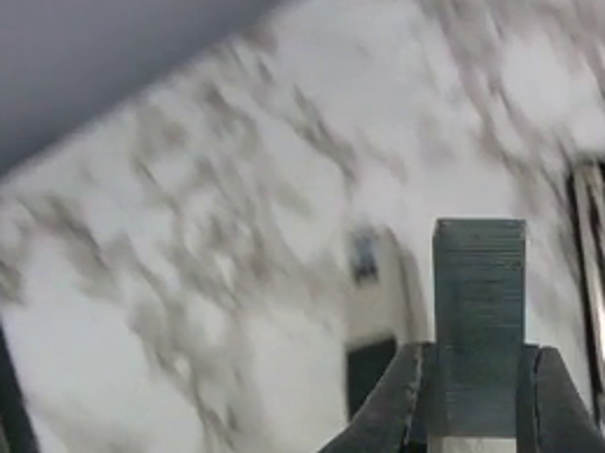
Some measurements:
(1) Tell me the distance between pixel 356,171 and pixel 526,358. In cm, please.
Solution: About 48.1cm.
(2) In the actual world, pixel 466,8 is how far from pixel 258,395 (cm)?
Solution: About 28.5cm.
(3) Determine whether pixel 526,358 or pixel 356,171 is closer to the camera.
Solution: Pixel 526,358.
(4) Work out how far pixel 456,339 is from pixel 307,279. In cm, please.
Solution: About 43.9cm.
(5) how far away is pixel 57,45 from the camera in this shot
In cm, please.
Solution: About 74.0cm.
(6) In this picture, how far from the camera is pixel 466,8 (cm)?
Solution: About 65.6cm.
